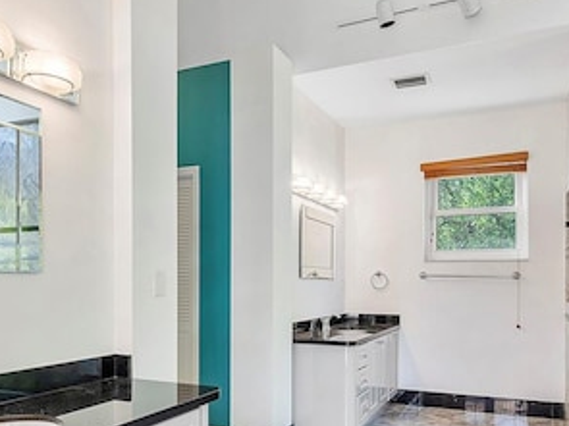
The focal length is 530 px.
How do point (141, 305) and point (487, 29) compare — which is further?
point (487, 29)

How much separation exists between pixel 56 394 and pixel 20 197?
744 mm

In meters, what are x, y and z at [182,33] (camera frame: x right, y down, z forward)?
(-0.75, -1.26, 4.06)

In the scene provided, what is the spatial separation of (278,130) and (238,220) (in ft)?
2.30

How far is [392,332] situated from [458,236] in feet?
3.82

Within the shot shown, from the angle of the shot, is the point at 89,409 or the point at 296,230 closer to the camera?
the point at 89,409

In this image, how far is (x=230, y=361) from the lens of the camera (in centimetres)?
380

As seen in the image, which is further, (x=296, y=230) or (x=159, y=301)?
(x=296, y=230)

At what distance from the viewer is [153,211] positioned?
2.45 m

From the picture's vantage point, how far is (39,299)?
196 cm

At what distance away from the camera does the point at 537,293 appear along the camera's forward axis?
492cm

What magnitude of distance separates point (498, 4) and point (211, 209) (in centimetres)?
224

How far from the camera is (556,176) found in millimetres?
5018

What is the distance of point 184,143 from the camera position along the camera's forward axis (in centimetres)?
418

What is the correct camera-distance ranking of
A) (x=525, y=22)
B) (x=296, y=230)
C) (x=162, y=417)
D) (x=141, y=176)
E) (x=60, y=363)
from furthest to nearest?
(x=296, y=230), (x=525, y=22), (x=141, y=176), (x=60, y=363), (x=162, y=417)

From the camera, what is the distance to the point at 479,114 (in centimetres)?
535

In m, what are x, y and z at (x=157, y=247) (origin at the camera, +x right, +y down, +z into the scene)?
(-0.59, 0.17, 2.46)

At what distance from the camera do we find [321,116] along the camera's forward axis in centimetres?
524

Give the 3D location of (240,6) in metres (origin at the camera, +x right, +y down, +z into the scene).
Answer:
(-0.31, -1.35, 3.84)

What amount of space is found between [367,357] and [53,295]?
9.27 feet

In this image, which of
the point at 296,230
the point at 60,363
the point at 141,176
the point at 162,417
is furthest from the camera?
the point at 296,230

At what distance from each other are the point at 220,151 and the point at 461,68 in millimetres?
1906

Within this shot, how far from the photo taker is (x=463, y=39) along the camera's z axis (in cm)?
349
